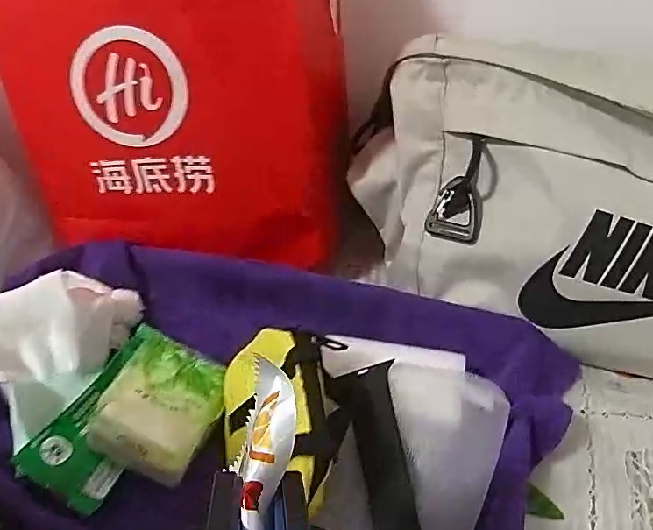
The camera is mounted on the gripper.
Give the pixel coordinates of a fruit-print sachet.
266,432
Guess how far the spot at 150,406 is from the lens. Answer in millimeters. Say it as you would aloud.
Two hundred fifty-six millimetres
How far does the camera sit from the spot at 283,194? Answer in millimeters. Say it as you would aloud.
Three hundred forty-five millimetres
